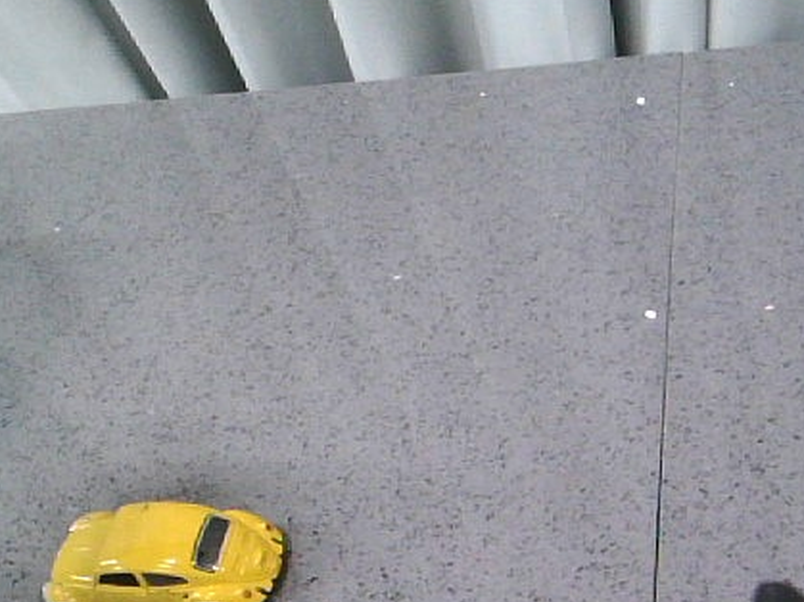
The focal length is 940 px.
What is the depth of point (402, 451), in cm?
45.4
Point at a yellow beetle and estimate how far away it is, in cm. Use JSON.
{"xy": [189, 558], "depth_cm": 39.7}
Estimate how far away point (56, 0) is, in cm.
64.9
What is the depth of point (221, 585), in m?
0.401
